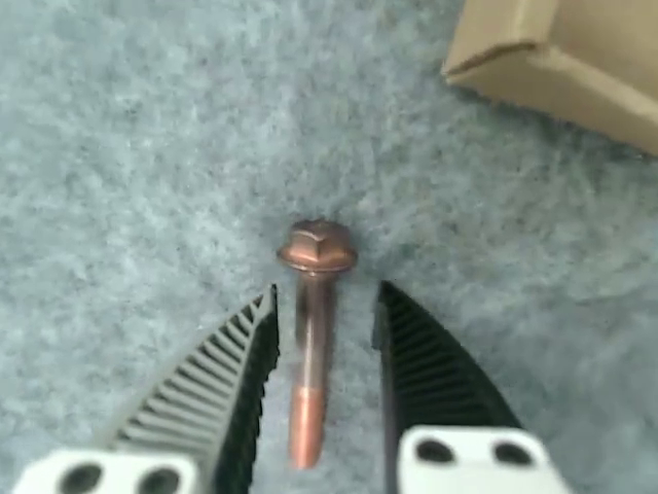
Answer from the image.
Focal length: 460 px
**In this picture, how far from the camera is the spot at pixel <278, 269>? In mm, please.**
130 mm

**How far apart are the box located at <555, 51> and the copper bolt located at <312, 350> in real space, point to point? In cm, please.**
8.6 cm

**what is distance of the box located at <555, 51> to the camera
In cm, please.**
7.7 cm

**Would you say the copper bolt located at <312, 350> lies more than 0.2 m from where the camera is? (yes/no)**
no

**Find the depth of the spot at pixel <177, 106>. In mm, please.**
122 mm

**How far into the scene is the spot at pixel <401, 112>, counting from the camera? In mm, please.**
120 mm

